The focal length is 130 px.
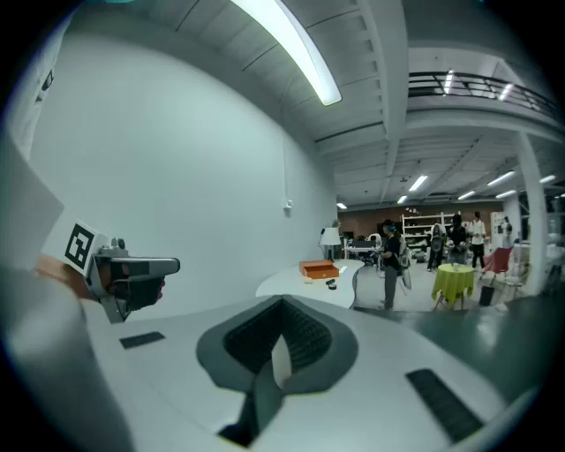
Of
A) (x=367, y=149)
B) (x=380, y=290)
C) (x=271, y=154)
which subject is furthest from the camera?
(x=380, y=290)

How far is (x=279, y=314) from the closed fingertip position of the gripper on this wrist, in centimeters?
2.1

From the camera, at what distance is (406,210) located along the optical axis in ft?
13.231

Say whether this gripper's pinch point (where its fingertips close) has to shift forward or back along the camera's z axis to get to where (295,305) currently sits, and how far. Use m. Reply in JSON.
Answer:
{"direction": "back", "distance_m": 0.018}

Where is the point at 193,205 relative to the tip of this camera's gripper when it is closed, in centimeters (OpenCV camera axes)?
(-41.6, -16.0, 44.8)

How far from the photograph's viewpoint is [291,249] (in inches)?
48.30

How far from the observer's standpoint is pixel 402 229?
14.201 feet

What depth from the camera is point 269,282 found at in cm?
85.2

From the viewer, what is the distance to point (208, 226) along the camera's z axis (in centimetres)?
61.6

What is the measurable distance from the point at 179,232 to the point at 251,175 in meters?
0.575

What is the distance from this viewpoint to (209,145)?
607mm

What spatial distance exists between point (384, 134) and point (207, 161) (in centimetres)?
223.8

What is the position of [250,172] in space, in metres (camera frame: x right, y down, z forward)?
(-0.228, -0.377, 0.854)

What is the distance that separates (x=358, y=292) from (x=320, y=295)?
8.224ft

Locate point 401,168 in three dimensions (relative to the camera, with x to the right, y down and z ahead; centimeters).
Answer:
(283.3, -144.5, 244.1)

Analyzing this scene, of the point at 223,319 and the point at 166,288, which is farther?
the point at 166,288

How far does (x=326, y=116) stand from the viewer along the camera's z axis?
143.3 cm

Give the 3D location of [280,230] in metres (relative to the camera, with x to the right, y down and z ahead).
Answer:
(-0.029, 0.024, 1.094)

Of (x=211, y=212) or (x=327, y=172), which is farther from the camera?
(x=327, y=172)

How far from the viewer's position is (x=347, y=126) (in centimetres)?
158.6

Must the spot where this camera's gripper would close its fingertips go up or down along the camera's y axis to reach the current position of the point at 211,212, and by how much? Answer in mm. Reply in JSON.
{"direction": "up", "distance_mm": 133}

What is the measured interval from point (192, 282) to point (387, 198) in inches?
228.07

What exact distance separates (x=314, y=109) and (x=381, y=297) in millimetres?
3321

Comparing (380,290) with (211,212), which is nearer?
(211,212)

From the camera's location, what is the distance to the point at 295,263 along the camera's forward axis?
4.139 feet

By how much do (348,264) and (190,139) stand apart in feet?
4.970

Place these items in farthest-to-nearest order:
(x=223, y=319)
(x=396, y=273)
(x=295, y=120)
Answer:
(x=396, y=273) → (x=295, y=120) → (x=223, y=319)
